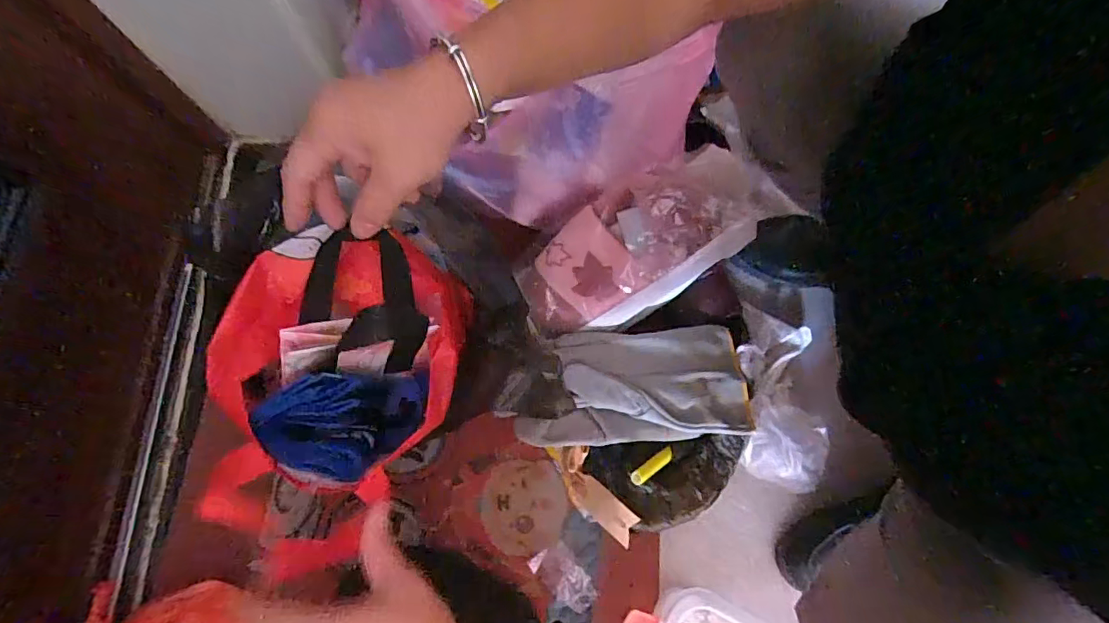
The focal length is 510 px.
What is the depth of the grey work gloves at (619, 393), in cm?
58.0
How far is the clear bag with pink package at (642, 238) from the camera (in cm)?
57.0
